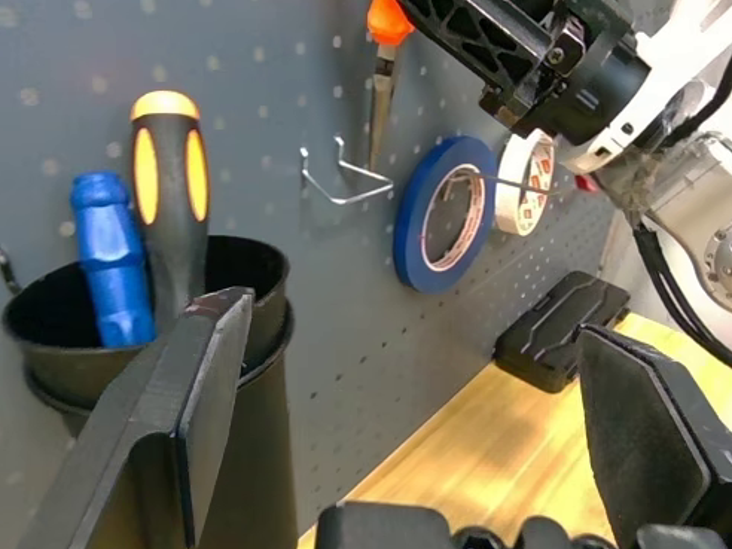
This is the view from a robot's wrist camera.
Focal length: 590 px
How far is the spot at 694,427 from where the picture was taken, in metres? 0.082
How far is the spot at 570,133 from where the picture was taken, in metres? 0.294
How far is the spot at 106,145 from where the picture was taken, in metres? 0.234
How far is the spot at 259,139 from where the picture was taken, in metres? 0.289
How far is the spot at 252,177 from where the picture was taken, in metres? 0.292
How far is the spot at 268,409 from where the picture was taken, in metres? 0.194
